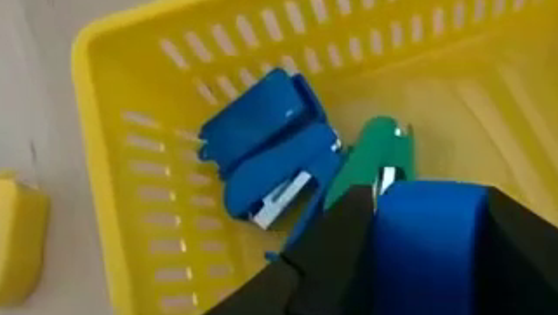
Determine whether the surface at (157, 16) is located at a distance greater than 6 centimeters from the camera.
yes
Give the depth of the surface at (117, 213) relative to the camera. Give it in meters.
0.138 meters
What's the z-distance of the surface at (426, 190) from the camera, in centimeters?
9.1 centimeters
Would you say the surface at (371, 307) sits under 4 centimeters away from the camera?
no
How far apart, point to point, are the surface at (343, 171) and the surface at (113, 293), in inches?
2.7 inches
